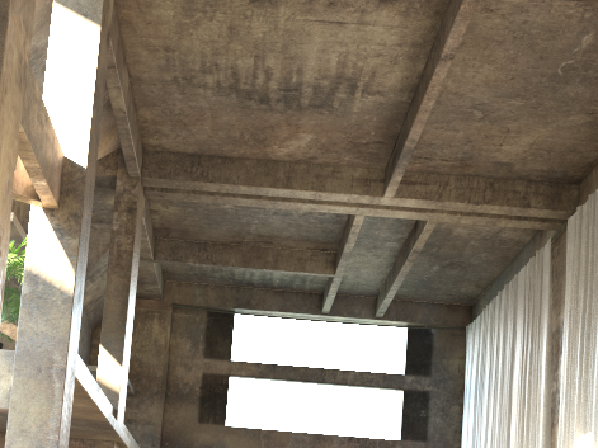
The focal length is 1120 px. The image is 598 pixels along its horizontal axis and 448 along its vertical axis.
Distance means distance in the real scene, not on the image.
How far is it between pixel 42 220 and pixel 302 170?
8805 millimetres

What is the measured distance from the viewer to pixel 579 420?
19096mm

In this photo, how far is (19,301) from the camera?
46.6 ft

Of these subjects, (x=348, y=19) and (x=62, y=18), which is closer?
(x=62, y=18)

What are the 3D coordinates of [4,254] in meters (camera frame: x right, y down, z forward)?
(-1.73, 0.17, 6.55)

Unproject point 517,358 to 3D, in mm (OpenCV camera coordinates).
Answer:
(4646, 2862, 23996)

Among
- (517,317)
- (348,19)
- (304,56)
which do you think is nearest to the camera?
(348,19)

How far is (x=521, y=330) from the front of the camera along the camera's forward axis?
78.6ft

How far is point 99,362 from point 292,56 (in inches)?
258

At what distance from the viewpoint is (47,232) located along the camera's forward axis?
13173 mm

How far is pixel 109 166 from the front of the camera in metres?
21.2

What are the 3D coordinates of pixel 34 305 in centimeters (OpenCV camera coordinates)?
(-307, 92, 1289)

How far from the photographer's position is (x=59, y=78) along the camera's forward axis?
1378 cm

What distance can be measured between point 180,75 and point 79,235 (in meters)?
5.71

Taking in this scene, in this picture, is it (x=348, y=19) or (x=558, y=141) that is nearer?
(x=348, y=19)

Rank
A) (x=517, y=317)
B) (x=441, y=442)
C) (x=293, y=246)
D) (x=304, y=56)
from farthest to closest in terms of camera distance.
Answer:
(x=441, y=442) → (x=293, y=246) → (x=517, y=317) → (x=304, y=56)

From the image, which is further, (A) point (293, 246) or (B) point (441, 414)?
(B) point (441, 414)

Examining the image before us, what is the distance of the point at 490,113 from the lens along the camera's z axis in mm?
18973

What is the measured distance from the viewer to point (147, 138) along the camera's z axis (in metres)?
20.8

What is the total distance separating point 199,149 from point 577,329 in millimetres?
7535

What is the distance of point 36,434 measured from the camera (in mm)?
12417

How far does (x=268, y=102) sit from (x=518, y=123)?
413 centimetres

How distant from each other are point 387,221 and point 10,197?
18.0 meters
